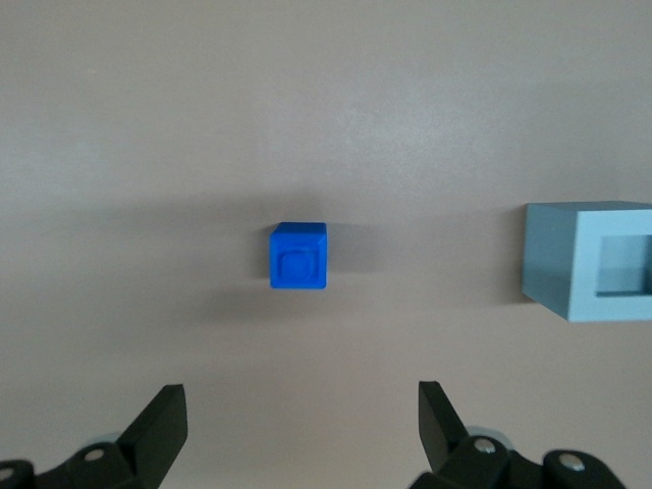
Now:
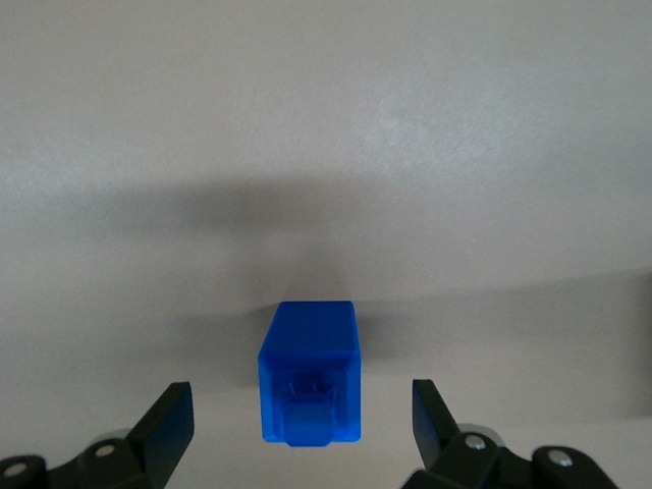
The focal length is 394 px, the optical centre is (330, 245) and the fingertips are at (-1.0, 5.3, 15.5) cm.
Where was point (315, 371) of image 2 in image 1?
[302, 243]
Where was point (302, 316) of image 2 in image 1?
[294, 226]
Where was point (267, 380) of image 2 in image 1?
[275, 248]
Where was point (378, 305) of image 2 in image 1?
[342, 225]
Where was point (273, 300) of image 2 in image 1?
[275, 220]
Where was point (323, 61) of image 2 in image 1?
[311, 72]
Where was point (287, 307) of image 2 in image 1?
[284, 223]
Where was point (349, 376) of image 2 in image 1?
[320, 244]
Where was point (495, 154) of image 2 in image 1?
[415, 132]
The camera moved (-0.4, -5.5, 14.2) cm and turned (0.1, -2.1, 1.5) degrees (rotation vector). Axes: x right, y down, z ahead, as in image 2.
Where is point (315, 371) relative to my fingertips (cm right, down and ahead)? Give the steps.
In image 1: (302, 243)
Lens distortion: small
Corrected for the turn = (302, 243) rotated by (-0.1, 2.1, -1.5) degrees = (316, 244)
Parallax in y = 244 − 371 = -127 px
Pixels from centre = 244 − 245 = -1 px
Depth = (focal length × move down − pixels from centre × move ahead) ÷ parallax = (394 × (-5.5) − (-1) × 14.2) ÷ (-127) = (-2167 − (-14.2)) ÷ (-127) = -2152.8 ÷ (-127) = 17.0 cm
Right of the camera = (x − centre x) × depth ÷ focal length = (315 − 330) × 17.0 ÷ 394 = -0.6 cm
Down from the camera = (y − centre y) × depth ÷ focal length = (371 − 245) × 17.0 ÷ 394 = 5.4 cm
From the fingertips = (right, down, depth) − fingertips = (-0.6, 5.4, 17.0) − (-1.0, 5.3, 15.5) = (0.4, 0.1, 1.5) cm
Between the fingers? maybe
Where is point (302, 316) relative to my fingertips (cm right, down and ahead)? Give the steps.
In image 1: (294, 226)
Lens distortion: small
Corrected for the turn = (294, 226) rotated by (-0.1, 2.1, -1.5) degrees = (308, 227)
Parallax in y = 227 − 316 = -89 px
Pixels from centre = 227 − 245 = -18 px
Depth = (focal length × move down − pixels from centre × move ahead) ÷ parallax = (394 × (-5.5) − (-18) × 14.2) ÷ (-89) = (-2167 − (-255.6)) ÷ (-89) = -1911.4 ÷ (-89) = 21.5 cm
Right of the camera = (x − centre x) × depth ÷ focal length = (302 − 330) × 21.5 ÷ 394 = -1.5 cm
Down from the camera = (y − centre y) × depth ÷ focal length = (316 − 245) × 21.5 ÷ 394 = 3.9 cm
From the fingertips = (right, down, depth) − fingertips = (-1.5, 3.9, 21.5) − (-1.0, 5.3, 15.5) = (-0.5, -1.4, 6.0) cm
Between the fingers? no
